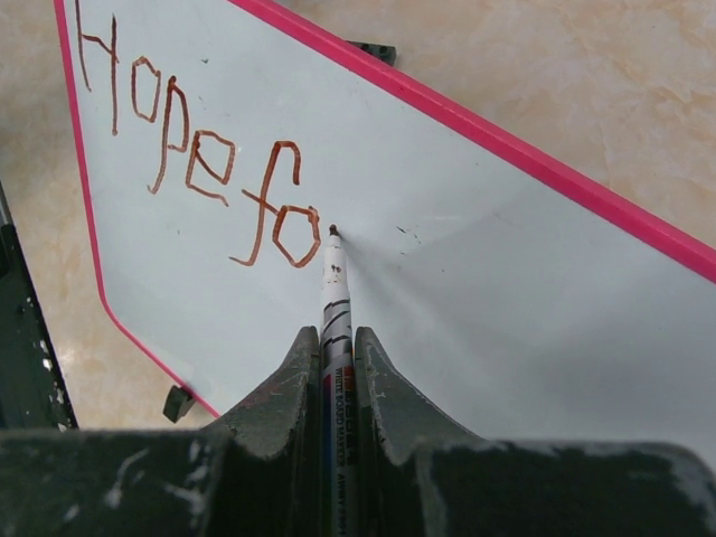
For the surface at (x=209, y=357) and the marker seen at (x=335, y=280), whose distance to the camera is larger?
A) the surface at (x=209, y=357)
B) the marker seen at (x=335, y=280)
A) the surface at (x=209, y=357)

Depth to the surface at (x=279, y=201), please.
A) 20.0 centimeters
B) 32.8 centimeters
A) 20.0 centimeters

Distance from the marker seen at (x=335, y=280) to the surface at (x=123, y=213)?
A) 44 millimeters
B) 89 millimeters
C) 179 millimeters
C) 179 millimeters

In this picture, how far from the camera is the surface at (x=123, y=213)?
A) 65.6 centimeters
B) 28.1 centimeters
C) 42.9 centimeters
B) 28.1 centimeters

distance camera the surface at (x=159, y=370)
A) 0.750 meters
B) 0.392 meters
B) 0.392 meters

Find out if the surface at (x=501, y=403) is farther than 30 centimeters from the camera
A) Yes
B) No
B) No

